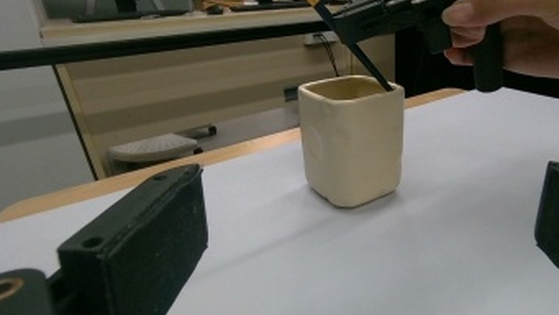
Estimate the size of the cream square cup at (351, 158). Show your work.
True size ≈ 13.6 cm
Endpoints: (351, 76), (351, 205)
Apparent size = 205 - 76 = 129 px
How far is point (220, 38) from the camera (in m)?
1.091
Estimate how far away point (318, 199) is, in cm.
36.5
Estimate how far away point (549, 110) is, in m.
0.573
